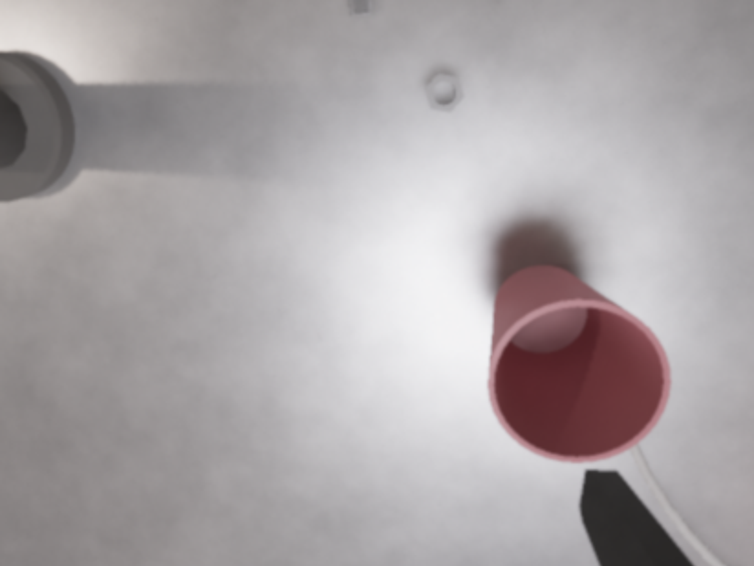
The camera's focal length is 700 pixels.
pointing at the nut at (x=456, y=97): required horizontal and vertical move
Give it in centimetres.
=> 8.4 right, then 0.3 up
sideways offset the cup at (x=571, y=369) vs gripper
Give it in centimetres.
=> 15.0 right
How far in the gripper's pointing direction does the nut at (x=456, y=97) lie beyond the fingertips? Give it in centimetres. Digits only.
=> 31.0
